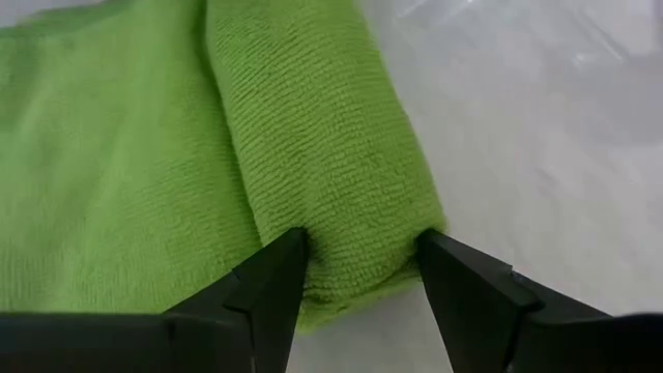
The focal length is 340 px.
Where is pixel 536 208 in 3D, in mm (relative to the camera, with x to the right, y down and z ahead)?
(72, 7, 119)

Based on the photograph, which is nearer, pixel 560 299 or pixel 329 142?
pixel 560 299

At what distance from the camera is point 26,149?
5.42 inches

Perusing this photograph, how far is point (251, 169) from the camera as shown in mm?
112

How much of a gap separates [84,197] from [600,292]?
19.4cm

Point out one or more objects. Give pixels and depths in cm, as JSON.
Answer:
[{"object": "towel", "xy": [310, 135], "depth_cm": 10.7}]

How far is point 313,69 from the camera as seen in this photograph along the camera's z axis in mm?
111

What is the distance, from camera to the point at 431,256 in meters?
0.096

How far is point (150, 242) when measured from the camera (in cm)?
12.4

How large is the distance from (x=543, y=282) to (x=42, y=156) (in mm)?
198

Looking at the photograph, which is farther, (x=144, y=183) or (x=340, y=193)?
(x=144, y=183)

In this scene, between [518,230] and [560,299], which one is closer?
[560,299]

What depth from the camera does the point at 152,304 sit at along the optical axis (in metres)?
0.119

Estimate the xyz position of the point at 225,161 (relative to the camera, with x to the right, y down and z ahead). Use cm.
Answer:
(-4.2, -1.1, 12.9)

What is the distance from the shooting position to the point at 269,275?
0.072 meters

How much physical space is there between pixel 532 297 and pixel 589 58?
0.119 meters

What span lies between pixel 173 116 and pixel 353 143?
0.253ft

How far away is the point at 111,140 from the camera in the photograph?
138 millimetres
